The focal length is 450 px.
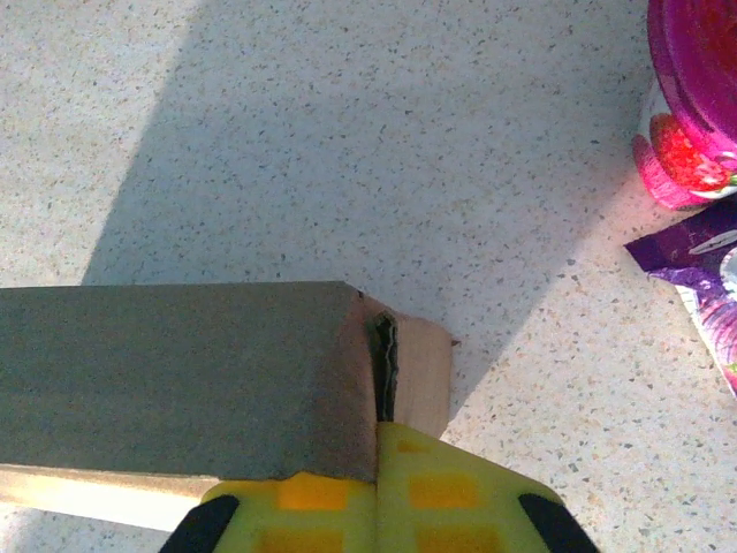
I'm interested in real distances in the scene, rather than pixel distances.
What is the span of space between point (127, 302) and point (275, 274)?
0.165 meters

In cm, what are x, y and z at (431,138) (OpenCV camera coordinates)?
(3.7, -8.7, 27.6)

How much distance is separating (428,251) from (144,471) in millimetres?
208

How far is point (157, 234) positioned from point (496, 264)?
0.763 ft

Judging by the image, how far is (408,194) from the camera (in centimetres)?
27.3

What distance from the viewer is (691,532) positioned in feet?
0.680

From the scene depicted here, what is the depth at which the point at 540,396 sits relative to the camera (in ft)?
0.769

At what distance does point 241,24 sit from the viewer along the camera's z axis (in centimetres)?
33.1

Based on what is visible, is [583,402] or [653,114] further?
[583,402]

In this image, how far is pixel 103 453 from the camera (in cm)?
8.1

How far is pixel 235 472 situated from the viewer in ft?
0.229

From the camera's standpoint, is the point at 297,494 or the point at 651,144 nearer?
the point at 297,494

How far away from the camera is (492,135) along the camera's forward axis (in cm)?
26.6

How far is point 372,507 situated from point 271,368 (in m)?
0.035

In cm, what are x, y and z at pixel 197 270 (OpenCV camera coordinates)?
(-11.7, -0.7, 30.4)

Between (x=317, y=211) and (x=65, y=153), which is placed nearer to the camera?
(x=317, y=211)

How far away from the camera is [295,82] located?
0.309 meters
